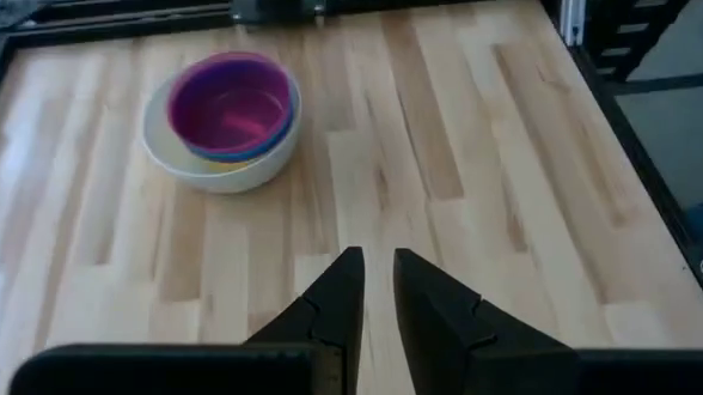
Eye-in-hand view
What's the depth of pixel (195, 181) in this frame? Close to 35.0 centimeters.
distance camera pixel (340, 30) Roughly 52.9 centimeters from the viewpoint.
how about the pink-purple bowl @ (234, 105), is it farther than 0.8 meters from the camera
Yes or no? no
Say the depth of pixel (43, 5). Its depth is about 54.1 centimeters.
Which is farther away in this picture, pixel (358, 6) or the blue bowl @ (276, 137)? It would be pixel (358, 6).
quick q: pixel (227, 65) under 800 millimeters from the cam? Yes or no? yes
